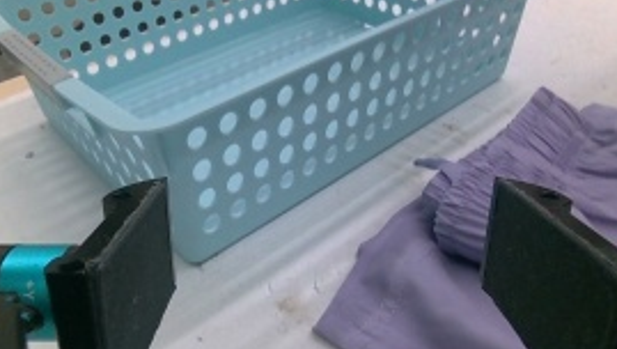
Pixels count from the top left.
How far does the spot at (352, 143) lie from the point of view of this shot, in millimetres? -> 273 mm.
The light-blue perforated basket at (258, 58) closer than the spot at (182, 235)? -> No.
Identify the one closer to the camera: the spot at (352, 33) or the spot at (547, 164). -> The spot at (547, 164).
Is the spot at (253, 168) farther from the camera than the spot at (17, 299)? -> Yes.
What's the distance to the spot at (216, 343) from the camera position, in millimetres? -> 199 mm.
